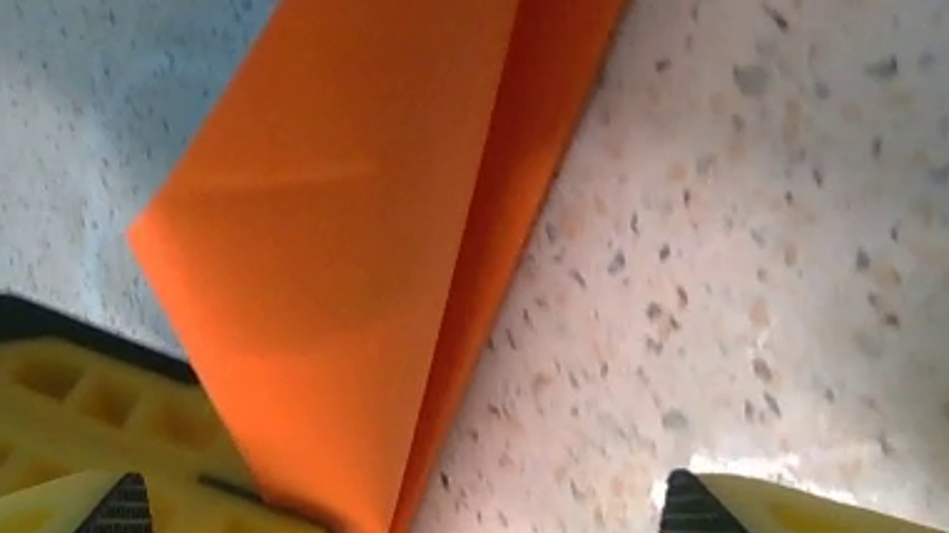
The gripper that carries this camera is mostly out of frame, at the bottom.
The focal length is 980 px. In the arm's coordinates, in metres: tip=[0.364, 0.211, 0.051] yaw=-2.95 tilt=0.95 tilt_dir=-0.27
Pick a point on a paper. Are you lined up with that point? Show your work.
Paper: at (464, 100)
Going straight down, the gripper lands at: (680, 418)
Offset right in the picture ≈ -0.019 m
Offset up in the picture ≈ 0.039 m
Picture right, in the arm's axes = (cos(yaw), sin(yaw)) = (cos(-2.95), sin(-2.95)) = (-0.982, -0.190)
Picture up, in the arm's axes = (-sin(yaw), cos(yaw)) = (0.190, -0.982)
Move = offset right × picture right + offset up × picture up = -0.019 × (-0.982, -0.190) + 0.039 × (0.190, -0.982) = (0.026, -0.035) m
Target = tip + move = (0.364, 0.211) + (0.026, -0.035) = (0.390, 0.176) m
Length of the move = √(0.026² + (-0.035)²) = 0.044 m
Lined up (within 0.02 m)? 0.044 ≥ 0.02, so no
